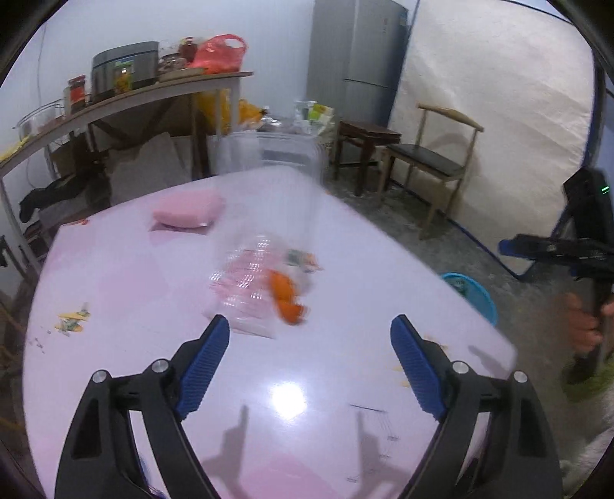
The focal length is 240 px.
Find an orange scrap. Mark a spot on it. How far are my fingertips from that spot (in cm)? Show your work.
Where the fingertips would meet: at (306, 319), depth ~ 13.1 cm
Orange scrap: at (286, 301), depth ~ 22.5 cm
Ahead = object depth - fingertip depth = 22.5 - 13.1 = 9.4 cm
Right of the fingertips ~ -2.0 cm
Down from the fingertips ~ 0.8 cm
Straight-line distance = sqrt(ahead**2 + right**2 + down**2) = sqrt(9.4**2 + (-2.0)**2 + 0.8**2) = 9.6 cm
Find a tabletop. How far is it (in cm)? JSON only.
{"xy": [126, 276], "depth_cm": 24.1}
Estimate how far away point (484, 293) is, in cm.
62.0
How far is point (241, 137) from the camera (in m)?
0.20
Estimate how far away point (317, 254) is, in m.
0.30
